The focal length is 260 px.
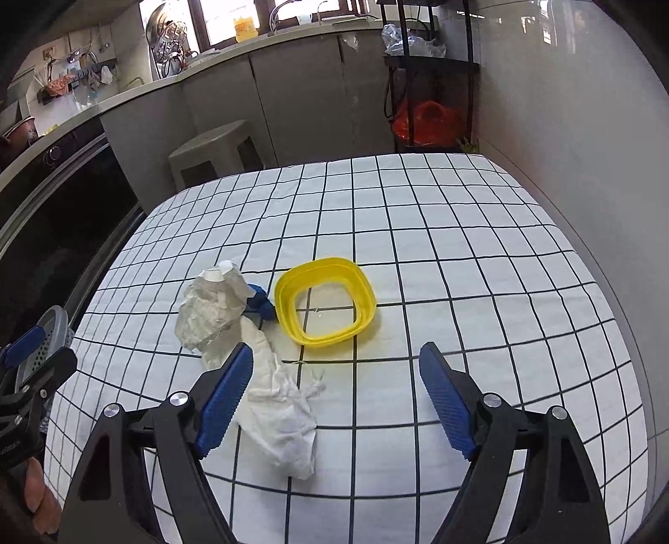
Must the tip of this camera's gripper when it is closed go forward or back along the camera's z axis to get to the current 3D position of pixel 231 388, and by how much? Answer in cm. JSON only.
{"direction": "back", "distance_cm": 4.2}

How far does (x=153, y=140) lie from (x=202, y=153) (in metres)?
0.256

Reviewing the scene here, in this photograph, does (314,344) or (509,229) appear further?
(509,229)

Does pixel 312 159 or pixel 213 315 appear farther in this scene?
pixel 312 159

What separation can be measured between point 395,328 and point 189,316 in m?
0.150

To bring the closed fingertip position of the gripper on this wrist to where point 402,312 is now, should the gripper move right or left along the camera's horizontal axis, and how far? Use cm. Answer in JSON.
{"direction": "right", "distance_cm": 5.1}

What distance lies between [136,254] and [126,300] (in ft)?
0.363

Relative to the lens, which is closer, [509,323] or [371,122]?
[509,323]

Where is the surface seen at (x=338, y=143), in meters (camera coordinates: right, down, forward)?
(0.009, -0.604, 0.973)

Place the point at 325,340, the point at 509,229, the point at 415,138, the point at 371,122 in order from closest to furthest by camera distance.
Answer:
1. the point at 325,340
2. the point at 509,229
3. the point at 415,138
4. the point at 371,122

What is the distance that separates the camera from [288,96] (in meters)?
0.817

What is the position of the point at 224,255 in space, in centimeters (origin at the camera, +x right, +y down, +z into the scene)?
(-12.7, -3.5, 27.4)

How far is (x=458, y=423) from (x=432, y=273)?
0.535 ft

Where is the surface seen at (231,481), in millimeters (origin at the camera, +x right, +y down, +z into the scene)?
(-70, 130, 124)

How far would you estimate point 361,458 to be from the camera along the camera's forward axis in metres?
0.130

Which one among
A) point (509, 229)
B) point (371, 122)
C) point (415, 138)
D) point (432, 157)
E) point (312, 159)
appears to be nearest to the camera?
point (509, 229)

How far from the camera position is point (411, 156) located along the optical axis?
0.361m

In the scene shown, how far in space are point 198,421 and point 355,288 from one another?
6.32 inches

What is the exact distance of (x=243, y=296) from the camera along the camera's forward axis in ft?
0.560

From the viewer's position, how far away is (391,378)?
16.2 centimetres

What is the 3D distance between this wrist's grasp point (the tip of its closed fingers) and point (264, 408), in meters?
0.064

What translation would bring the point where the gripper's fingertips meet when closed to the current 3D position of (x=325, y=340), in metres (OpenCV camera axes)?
(-0.008, 0.002, 0.049)

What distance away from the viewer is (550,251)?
20.5 centimetres

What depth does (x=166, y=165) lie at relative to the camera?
0.762 metres

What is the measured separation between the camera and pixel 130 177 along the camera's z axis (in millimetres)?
594

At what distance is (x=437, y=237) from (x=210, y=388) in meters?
0.238

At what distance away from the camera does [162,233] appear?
0.350 metres
